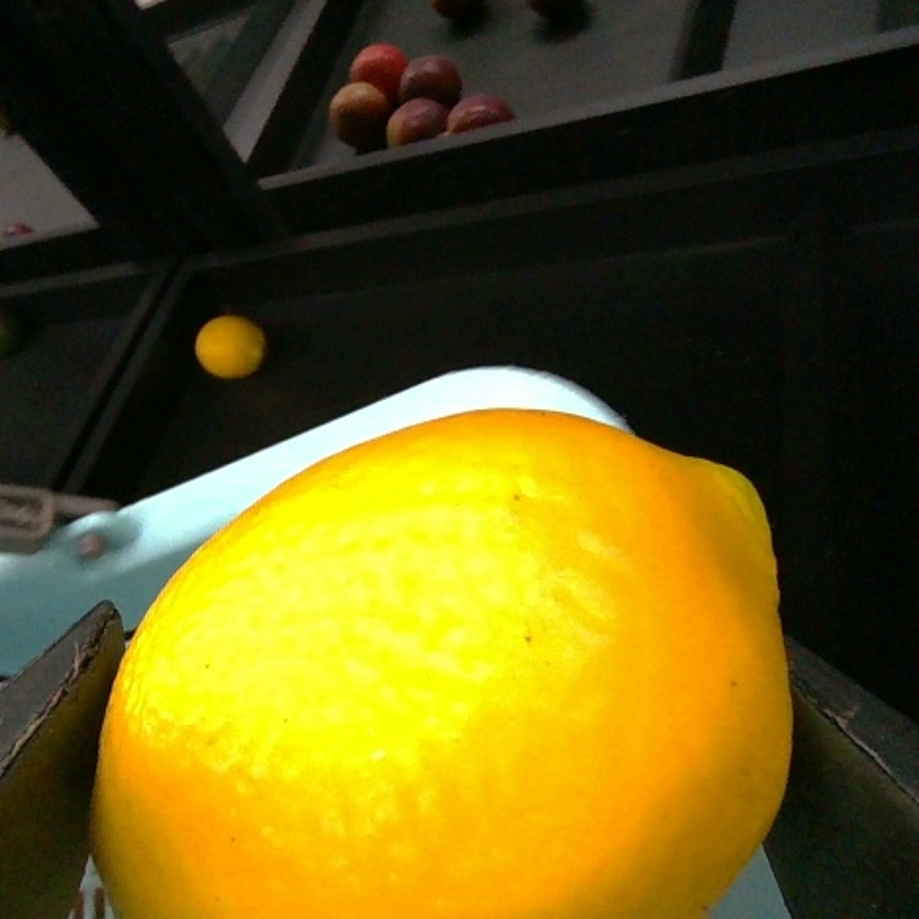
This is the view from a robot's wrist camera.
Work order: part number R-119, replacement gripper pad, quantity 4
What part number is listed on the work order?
The part number listed is R-119.

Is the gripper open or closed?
Partly open, around a fruit

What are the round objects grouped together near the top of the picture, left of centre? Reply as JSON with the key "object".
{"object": "reddish round fruits"}

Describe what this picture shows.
A large yellow lemon sits between two dark gripper jaws above a pale blue surface, with dark bins behind it holding a small yellow fruit and a cluster of reddish round fruits.

